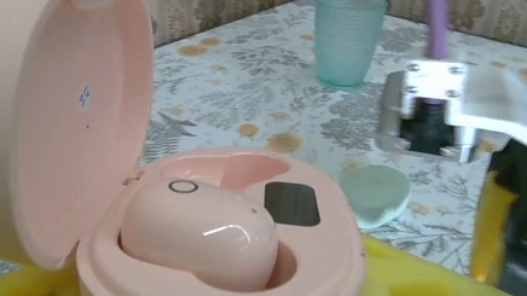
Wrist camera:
The pink earbud is the target. Which way does the pink charging case at pixel (50, 98) have to move in the image to reach it, right or left?
Answer: Right.
In image coordinates, must the pink earbud move up or down to reach the pink charging case at pixel (50, 98)?
Answer: Up.
